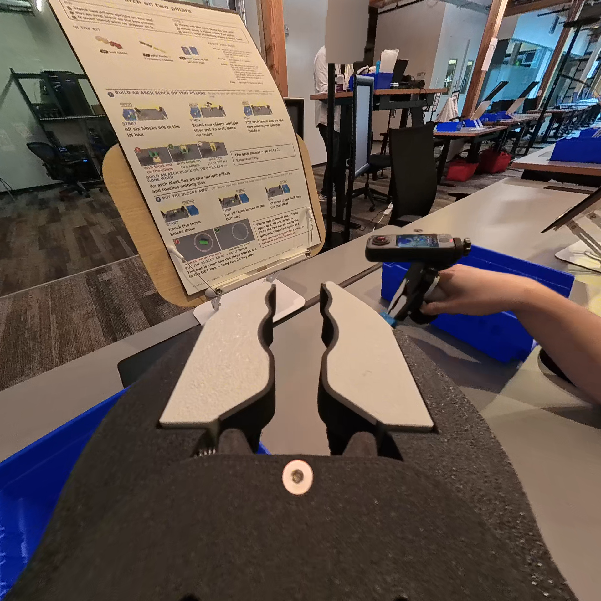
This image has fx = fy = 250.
the spot at pixel 582,71 distance to camera ... 4.58m
the spot at pixel 101,148 distance to camera ... 4.86m
the spot at pixel 311,299 distance to camera ... 0.61m
the spot at pixel 89,362 distance to camera ... 0.48m
